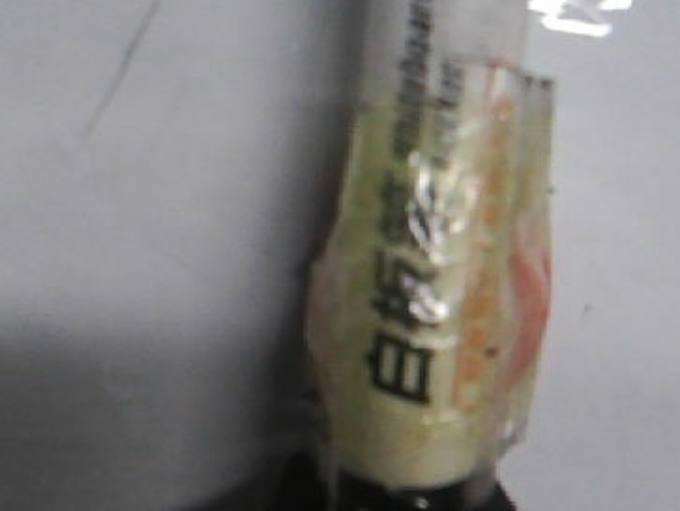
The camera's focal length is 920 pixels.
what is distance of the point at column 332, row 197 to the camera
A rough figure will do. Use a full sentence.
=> The point at column 332, row 197 appears at a camera distance of 11 cm.
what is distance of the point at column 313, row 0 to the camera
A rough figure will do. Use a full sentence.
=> The point at column 313, row 0 appears at a camera distance of 10 cm.
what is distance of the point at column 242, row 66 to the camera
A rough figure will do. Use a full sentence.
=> The point at column 242, row 66 appears at a camera distance of 10 cm.
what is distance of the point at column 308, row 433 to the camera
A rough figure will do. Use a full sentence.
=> The point at column 308, row 433 appears at a camera distance of 12 cm.
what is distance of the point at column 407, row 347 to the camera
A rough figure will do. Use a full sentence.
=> The point at column 407, row 347 appears at a camera distance of 8 cm.
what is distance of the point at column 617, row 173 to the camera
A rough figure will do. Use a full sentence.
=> The point at column 617, row 173 appears at a camera distance of 11 cm.
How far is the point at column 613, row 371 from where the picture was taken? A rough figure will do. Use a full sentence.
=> The photo places the point at column 613, row 371 at a depth of 11 cm.
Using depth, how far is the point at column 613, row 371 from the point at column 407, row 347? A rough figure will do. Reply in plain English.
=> Straight-line distance, the point at column 613, row 371 to the point at column 407, row 347: 4 cm.
